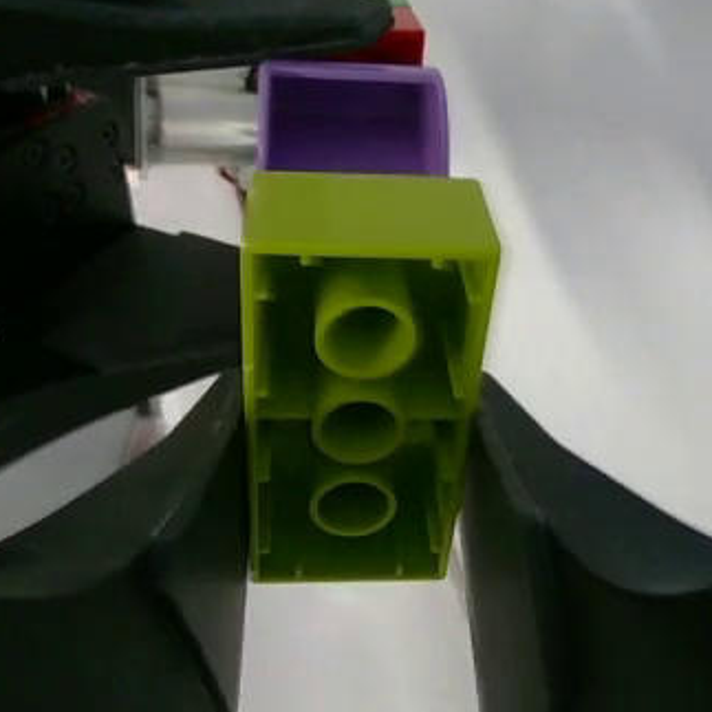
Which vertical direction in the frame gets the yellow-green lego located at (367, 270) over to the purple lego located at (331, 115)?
up
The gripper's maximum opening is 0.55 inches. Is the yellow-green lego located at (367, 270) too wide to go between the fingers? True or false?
true
